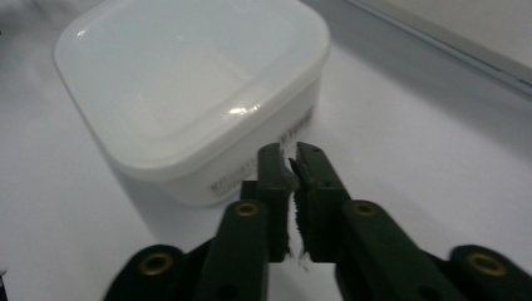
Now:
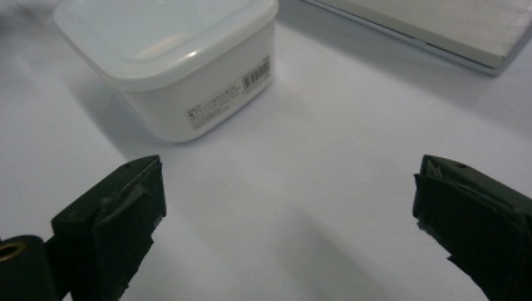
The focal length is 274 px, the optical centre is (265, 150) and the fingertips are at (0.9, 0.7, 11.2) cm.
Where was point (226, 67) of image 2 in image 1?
[260, 134]
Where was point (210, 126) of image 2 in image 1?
[236, 189]
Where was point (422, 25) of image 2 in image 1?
[516, 56]
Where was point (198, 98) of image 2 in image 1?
[224, 171]
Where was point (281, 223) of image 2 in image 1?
out of view
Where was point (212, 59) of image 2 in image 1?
[244, 134]
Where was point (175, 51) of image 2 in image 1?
[200, 124]
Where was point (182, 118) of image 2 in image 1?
[205, 191]
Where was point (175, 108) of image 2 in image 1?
[197, 185]
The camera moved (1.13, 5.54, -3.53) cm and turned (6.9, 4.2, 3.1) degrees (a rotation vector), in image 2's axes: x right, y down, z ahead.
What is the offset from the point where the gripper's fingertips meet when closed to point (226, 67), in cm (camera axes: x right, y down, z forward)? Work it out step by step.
Match in image 1: (260, 134)
Lens distortion: small
Without the rotation = (260, 134) rotated by (-6.9, -4.2, -3.1) degrees = (240, 168)
Shift in y = 168 - 67 = 101 px
Pixels from centre = 168 - 150 = 18 px
Depth = (focal length * move down - pixels from centre * move ahead) / shift = (274 * 5.54 - 18 * (-3.53)) / 101 = (1517.96 - (-63.54)) / 101 = 1581.5 / 101 = 15.7 cm
Right of the camera = (x - centre x) * depth / focal length = (226 - 265) * 15.7 / 274 = -2.2 cm
Down from the camera = (y - centre y) * depth / focal length = (67 - 150) * 15.7 / 274 = -4.8 cm
Offset = (right, down, depth) - fingertips = (-2.2, -4.8, 15.7) - (0.9, 0.7, 11.2) = (-3.1, -5.5, 4.5) cm
Between the fingers? no
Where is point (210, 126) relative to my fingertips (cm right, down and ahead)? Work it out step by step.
Match in image 1: (236, 189)
Lens distortion: small
Without the rotation = (236, 189) rotated by (-6.9, -4.2, -3.1) degrees = (218, 226)
Shift in y = 226 - 126 = 100 px
Pixels from centre = 226 - 150 = 76 px
Depth = (focal length * move down - pixels from centre * move ahead) / shift = (274 * 5.54 - 76 * (-3.53)) / 100 = (1517.96 - (-268.28)) / 100 = 1786.24 / 100 = 17.9 cm
Right of the camera = (x - centre x) * depth / focal length = (210 - 265) * 17.9 / 274 = -3.6 cm
Down from the camera = (y - centre y) * depth / focal length = (126 - 150) * 17.9 / 274 = -1.6 cm
Offset = (right, down, depth) - fingertips = (-3.6, -1.6, 17.9) - (0.9, 0.7, 11.2) = (-4.5, -2.3, 6.7) cm
Between the fingers? no
